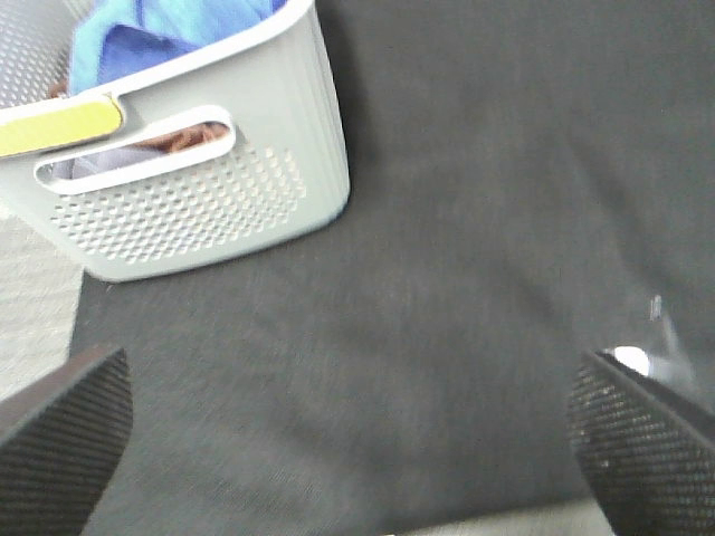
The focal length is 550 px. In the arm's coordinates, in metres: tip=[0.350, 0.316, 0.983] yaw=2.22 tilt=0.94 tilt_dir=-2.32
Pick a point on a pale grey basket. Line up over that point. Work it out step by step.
Pale grey basket: at (202, 190)
Going straight down, the gripper lands at: (442, 517)
Gap right in the picture ≈ -0.140 m
Gap up in the picture ≈ 0.194 m
Picture right, in the arm's axes = (cos(yaw), sin(yaw)) = (cos(2.22), sin(2.22)) = (-0.605, 0.797)
Picture up, in the arm's axes = (-sin(yaw), cos(yaw)) = (-0.797, -0.605)
Move = gap right × picture right + gap up × picture up = -0.140 × (-0.605, 0.797) + 0.194 × (-0.797, -0.605) = (-0.070, -0.229) m
Target = tip + move = (0.350, 0.316) + (-0.070, -0.229) = (0.280, 0.087) m
Length of the move = √((-0.070)² + (-0.229)²) = 0.239 m
Lined up before moving (within 0.02 m)? 0.239 ≥ 0.02, so no
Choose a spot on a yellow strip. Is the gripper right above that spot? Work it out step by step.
Yellow strip: at (56, 125)
Going straight down, the gripper lands at: (442, 517)
Gap right in the picture ≈ -0.177 m
Gap up in the picture ≈ 0.173 m
Picture right, in the arm's axes = (cos(yaw), sin(yaw)) = (cos(2.22), sin(2.22)) = (-0.605, 0.797)
Picture up, in the arm's axes = (-sin(yaw), cos(yaw)) = (-0.797, -0.605)
Move = gap right × picture right + gap up × picture up = -0.177 × (-0.605, 0.797) + 0.173 × (-0.797, -0.605) = (-0.031, -0.246) m
Target = tip + move = (0.350, 0.316) + (-0.031, -0.246) = (0.319, 0.070) m
Length of the move = √((-0.031)² + (-0.246)²) = 0.248 m
Lined up (within 0.02 m)? 0.248 ≥ 0.02, so no
